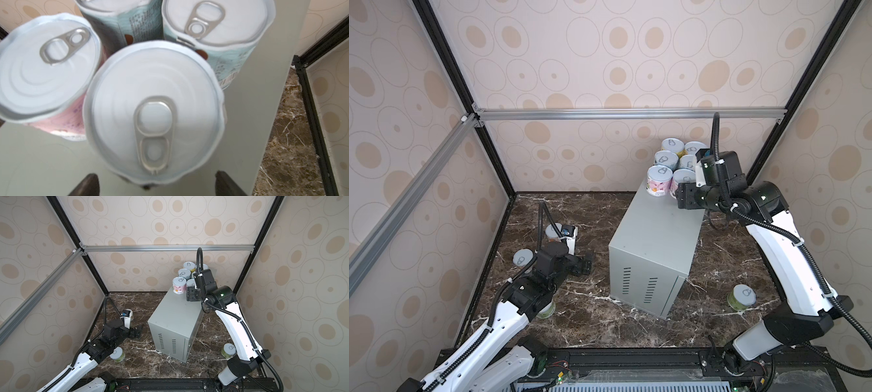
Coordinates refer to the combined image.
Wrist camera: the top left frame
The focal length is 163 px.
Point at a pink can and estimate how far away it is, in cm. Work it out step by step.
Position in the image: (42, 67)
Opposite edges: (29, 125), (56, 15)
Apparent size = √((56 − 29)² + (125 − 15)²) = 113 px
Actual size ≈ 7.4 cm
Distance from the camera = focal length × actual size ÷ apparent size = 163 × 7.4 ÷ 113 = 10.7 cm
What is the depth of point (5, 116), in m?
0.090
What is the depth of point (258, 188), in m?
0.414
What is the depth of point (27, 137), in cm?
14.6
